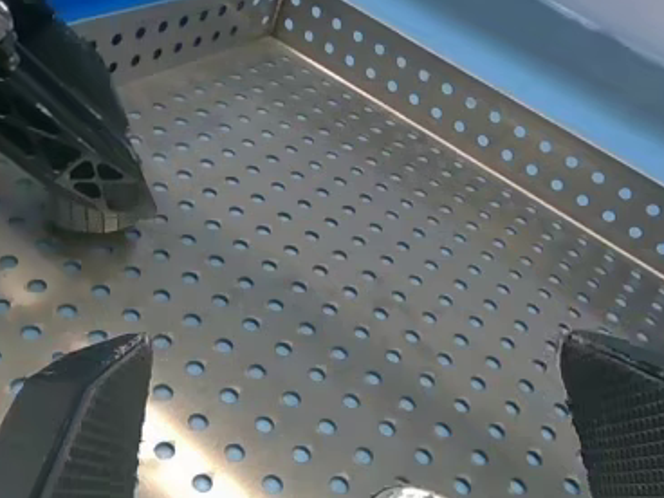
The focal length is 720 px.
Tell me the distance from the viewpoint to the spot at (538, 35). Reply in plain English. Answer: 0.571m.
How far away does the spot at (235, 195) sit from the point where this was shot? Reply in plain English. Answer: The depth is 0.321m.
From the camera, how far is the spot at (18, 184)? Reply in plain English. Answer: Roughly 0.280m.
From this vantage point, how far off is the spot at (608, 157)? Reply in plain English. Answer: It's roughly 0.376m from the lens.
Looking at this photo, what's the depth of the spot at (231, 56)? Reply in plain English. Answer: Approximately 0.415m.
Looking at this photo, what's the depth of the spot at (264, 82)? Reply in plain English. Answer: The camera is 0.404m from the spot at (264, 82).
